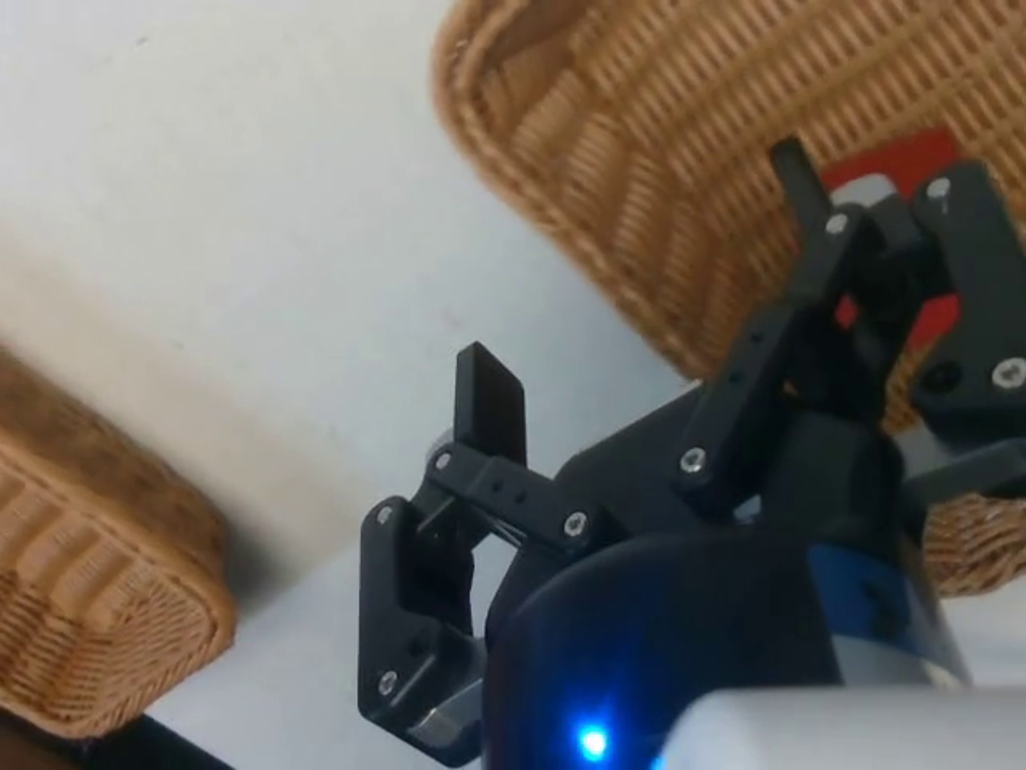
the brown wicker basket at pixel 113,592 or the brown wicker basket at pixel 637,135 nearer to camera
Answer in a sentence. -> It's the brown wicker basket at pixel 637,135.
